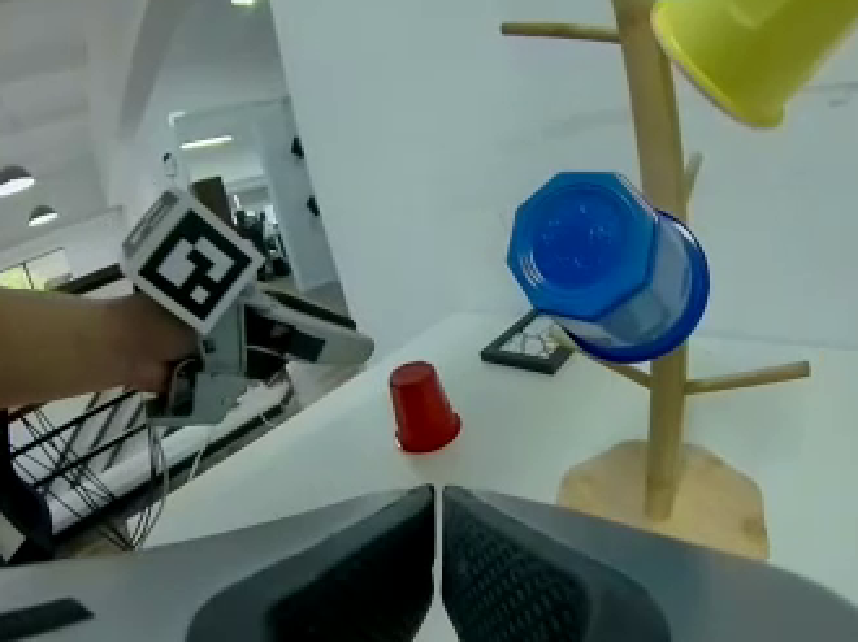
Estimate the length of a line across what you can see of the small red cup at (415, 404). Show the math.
Physical size ≈ 9.0 cm
Edges: (398, 370), (437, 447)
Size in pixels = √((437 − 398)² + (447 − 370)²) = 86 px
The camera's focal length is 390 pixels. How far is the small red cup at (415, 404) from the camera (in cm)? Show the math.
Depth = focal length × physical size / size in pixels = 390 × 9.0 / 86 = 40.8 cm
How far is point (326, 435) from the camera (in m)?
0.453
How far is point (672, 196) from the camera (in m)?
0.166
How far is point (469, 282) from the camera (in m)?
0.709
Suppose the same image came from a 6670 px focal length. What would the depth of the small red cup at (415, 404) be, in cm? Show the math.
Depth = focal length × physical size / size in pixels = 6670 × 9.0 / 86 = 698.0 cm
